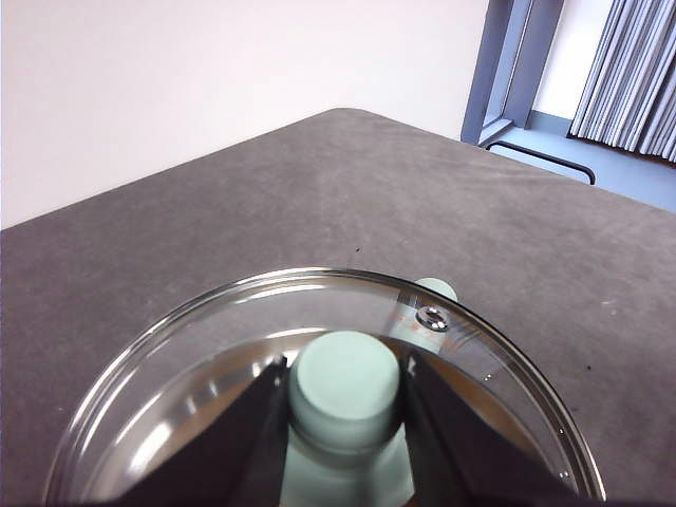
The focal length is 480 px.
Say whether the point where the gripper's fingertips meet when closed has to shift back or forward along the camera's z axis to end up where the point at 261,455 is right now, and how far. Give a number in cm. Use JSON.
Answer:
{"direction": "back", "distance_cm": 3.2}

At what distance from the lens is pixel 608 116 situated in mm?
2898

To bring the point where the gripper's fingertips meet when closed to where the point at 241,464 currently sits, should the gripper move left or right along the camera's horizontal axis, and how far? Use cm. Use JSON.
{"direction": "left", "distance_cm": 1.8}

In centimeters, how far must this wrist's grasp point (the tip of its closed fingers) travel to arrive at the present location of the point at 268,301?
7.4

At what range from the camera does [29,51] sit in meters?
0.45

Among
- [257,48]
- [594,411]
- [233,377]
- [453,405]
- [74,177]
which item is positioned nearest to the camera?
[453,405]

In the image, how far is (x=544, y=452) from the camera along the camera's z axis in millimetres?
153

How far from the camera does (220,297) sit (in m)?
0.19

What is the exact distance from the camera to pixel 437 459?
0.285 feet

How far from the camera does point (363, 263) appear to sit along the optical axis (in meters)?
0.50

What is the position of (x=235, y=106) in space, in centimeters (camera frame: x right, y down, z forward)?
(-15.7, -20.9, 68.0)

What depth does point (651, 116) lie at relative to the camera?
2766mm

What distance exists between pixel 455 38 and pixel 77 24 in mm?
892

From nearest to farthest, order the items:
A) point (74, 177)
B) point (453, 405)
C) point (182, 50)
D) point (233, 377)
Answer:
point (453, 405), point (233, 377), point (74, 177), point (182, 50)

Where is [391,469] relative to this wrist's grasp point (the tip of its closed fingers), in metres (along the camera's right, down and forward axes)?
(0.011, 0.026, 0.000)

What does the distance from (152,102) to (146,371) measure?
497mm

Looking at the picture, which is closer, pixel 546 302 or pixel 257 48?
pixel 546 302

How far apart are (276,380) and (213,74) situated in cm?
61.1

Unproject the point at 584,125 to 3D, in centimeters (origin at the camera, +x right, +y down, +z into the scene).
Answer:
(148.4, -80.3, 300.1)

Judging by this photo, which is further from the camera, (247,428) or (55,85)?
(55,85)

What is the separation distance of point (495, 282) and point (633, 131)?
292.2cm

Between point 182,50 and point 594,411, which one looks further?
point 182,50

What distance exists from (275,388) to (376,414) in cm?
2.5

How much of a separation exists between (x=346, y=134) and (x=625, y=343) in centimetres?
50.5

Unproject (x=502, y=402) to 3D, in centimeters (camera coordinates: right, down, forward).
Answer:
(5.3, 5.1, 16.3)

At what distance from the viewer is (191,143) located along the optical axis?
64.5cm

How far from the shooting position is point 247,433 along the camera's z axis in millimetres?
85
